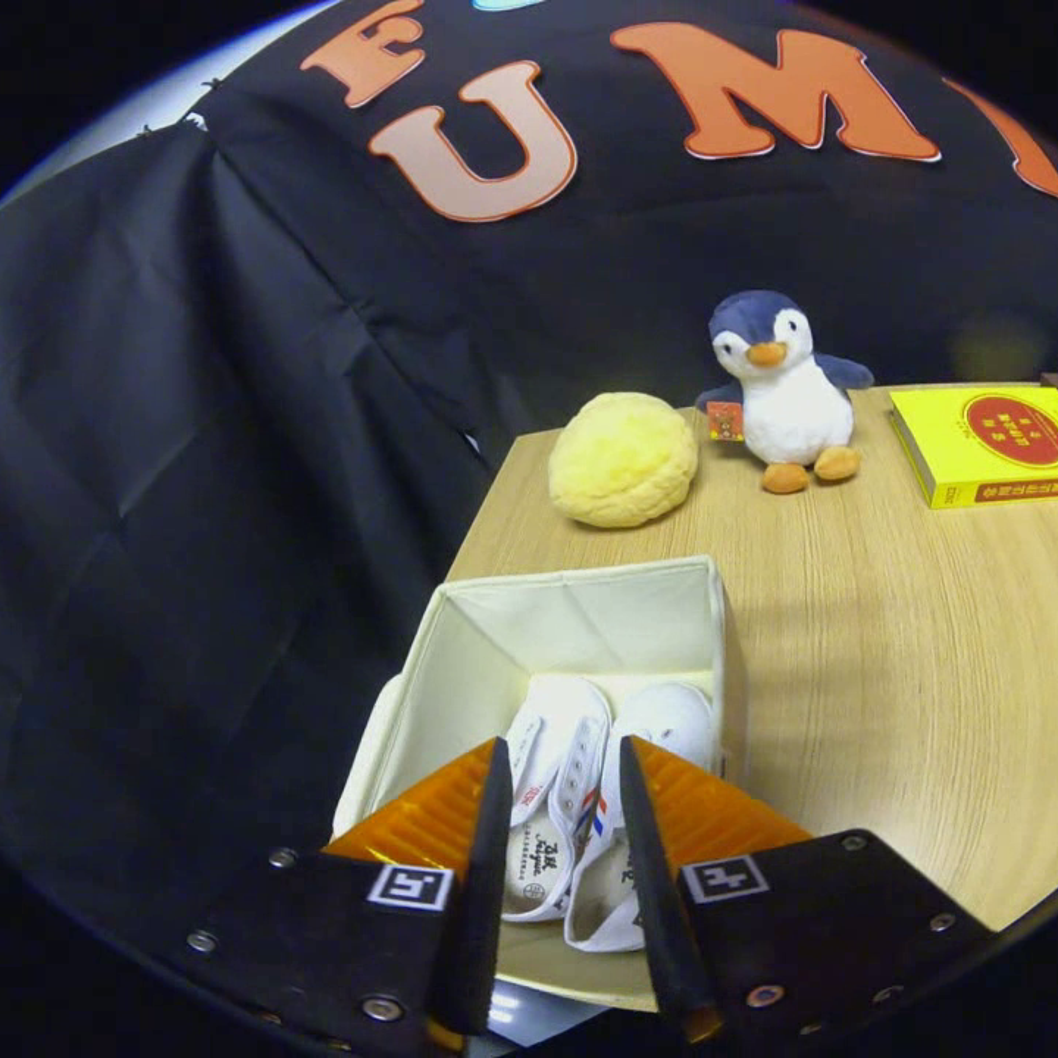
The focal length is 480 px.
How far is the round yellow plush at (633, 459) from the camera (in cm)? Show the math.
True span ≈ 14.7 cm
Edges: (550, 459), (695, 459)
Span in pixels = 695 − 550 = 145 px
Distance = focal length × true span / span in pixels = 480 × 14.7 / 145 = 48.7 cm
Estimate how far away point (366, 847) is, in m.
0.078
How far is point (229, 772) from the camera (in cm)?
59.4
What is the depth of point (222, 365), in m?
0.592
